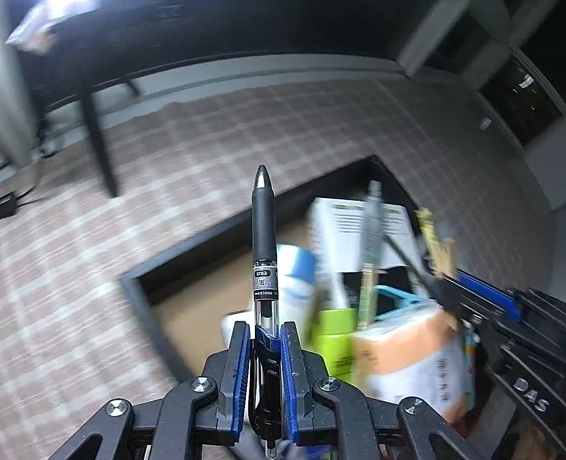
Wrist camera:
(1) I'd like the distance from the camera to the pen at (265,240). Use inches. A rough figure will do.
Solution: 5
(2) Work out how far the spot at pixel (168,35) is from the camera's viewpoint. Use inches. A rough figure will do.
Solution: 12
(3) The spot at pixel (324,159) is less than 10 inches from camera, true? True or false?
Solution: false
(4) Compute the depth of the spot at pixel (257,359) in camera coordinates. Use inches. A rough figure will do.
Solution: 4
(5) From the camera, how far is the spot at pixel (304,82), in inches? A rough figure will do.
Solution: 18
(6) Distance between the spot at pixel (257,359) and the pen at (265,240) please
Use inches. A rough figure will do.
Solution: 2
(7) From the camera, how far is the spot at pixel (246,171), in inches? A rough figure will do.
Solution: 13
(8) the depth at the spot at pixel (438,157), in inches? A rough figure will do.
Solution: 20
